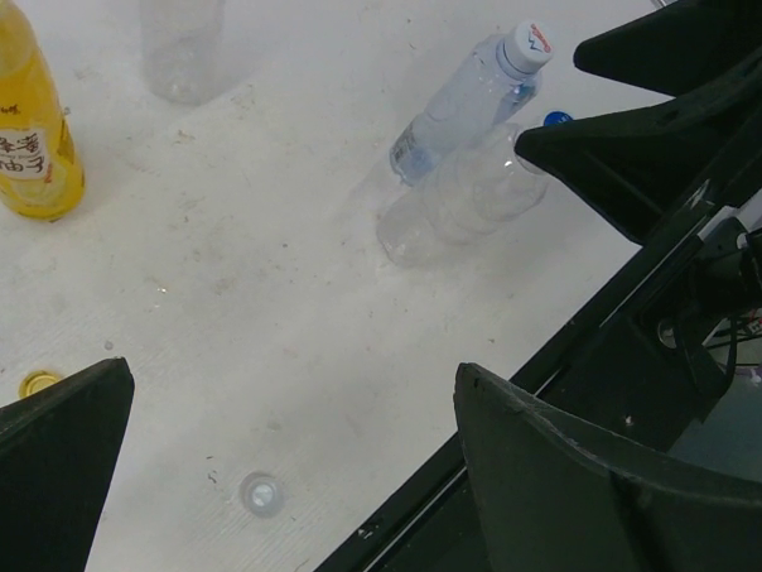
1. From the TCP, which is closer: the bottle at (3, 81) or the cap at (526, 44)?
bottle
